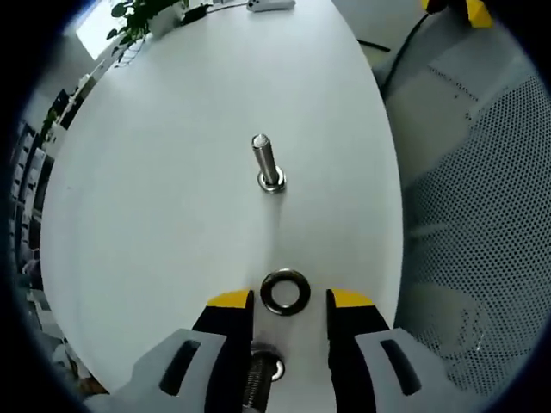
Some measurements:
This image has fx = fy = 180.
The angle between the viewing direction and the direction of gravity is 15°.
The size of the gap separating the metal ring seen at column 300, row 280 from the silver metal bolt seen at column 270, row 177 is 5.7 centimeters.
